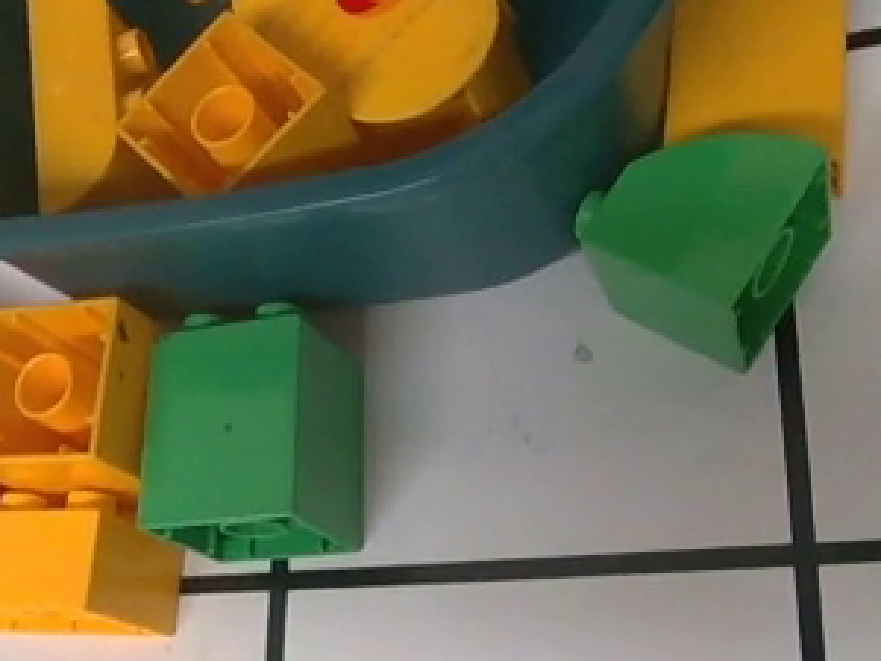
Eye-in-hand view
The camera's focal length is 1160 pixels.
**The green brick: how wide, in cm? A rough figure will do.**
4 centimeters.

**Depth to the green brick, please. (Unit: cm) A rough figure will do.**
21 centimeters.

